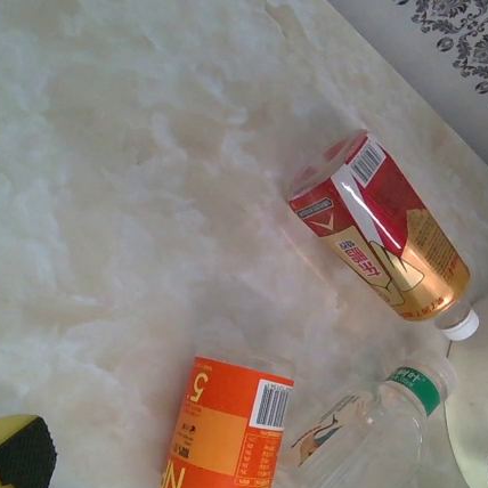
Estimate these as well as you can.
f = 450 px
> pointing at the orange-labelled bottle at pixel (225, 445): required horizontal and vertical move
(in cm) Round it. Reply in plain English.
2 cm left and 10 cm down, then it's aligned.
> In the image from the wrist camera, what shift lines the gripper up on the green-capped bottle at pixel (350, 456) in cm? Round it. Reply in plain English.
5 cm right and 15 cm down.
> What direction, left or right, puts the gripper in line with the red-and-gold-labelled bottle at pixel (384, 240)? Reply in plain English.
It's right for the red-and-gold-labelled bottle at pixel (384, 240).
> Ignoring left-right and up-down, how far ahead of the fingers along the approach axis is the green-capped bottle at pixel (350, 456) in cm? Round it. Reply in plain English.
13 cm ahead.
> Distance the end effector must still advance to come level with the red-and-gold-labelled bottle at pixel (384, 240) in cm? Round it. Reply in plain English.
21 cm ahead.
